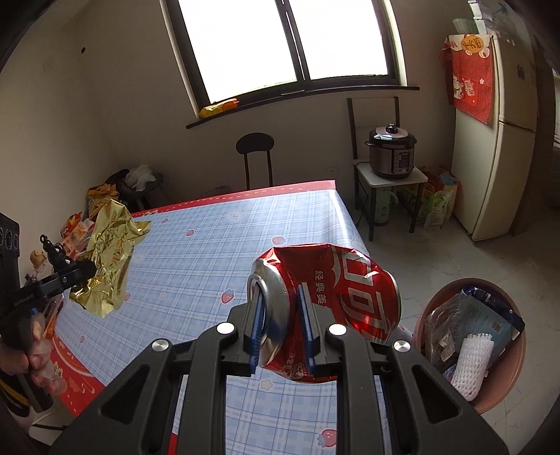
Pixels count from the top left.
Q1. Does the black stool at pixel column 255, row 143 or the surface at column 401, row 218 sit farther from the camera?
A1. the surface at column 401, row 218

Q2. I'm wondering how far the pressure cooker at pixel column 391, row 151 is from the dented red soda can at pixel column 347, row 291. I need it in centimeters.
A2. 108.6 cm

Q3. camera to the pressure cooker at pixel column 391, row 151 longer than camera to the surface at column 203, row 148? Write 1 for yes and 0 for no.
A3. 0

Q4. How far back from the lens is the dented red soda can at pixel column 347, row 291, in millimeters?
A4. 118 mm

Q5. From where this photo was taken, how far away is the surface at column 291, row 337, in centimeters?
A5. 9.8 cm

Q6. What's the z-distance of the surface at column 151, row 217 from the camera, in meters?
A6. 0.722 m

